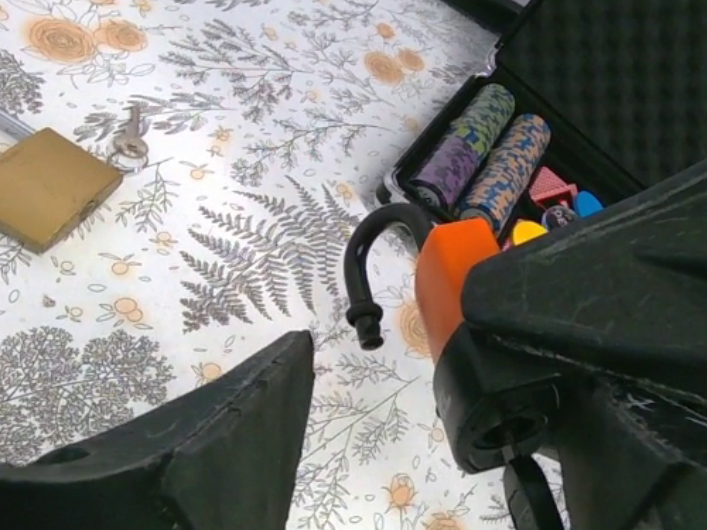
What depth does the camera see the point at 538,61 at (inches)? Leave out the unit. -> 22.4
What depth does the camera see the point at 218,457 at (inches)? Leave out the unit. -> 3.6
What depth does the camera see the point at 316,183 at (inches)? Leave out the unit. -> 18.3
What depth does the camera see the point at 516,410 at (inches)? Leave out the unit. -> 4.2
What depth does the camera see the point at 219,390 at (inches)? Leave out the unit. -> 4.2
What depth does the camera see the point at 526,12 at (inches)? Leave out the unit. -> 21.9
